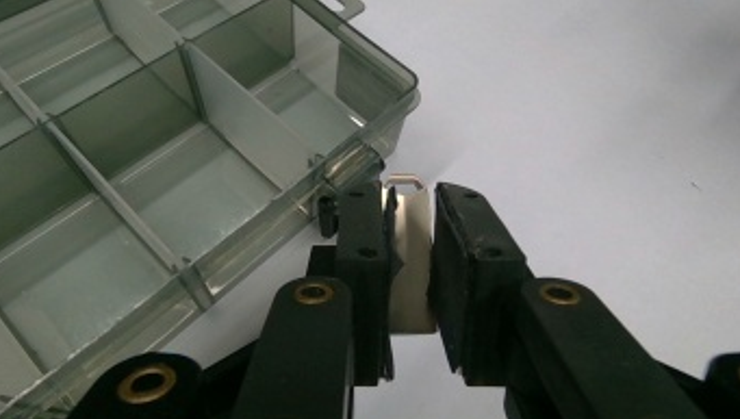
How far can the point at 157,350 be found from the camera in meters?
0.15

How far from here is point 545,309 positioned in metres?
0.07

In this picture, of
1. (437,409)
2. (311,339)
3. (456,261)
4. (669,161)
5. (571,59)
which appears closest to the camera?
(311,339)

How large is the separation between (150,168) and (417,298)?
0.13 meters

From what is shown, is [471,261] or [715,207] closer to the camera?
[471,261]

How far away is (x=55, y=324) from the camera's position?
0.15 metres

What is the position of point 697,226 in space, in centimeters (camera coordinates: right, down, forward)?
(14.1, 0.7, 19.8)

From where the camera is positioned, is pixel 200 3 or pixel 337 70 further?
pixel 200 3

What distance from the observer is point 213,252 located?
0.419ft

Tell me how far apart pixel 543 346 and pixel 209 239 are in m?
0.13

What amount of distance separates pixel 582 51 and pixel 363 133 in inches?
6.09

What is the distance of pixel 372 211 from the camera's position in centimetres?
9.1

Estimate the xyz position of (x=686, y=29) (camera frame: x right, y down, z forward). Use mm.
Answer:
(177, -101, 261)

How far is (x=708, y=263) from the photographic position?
0.623 ft

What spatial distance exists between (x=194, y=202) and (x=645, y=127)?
0.20 m

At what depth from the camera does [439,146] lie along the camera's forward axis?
202 mm

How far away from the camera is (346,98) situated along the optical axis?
0.20 meters
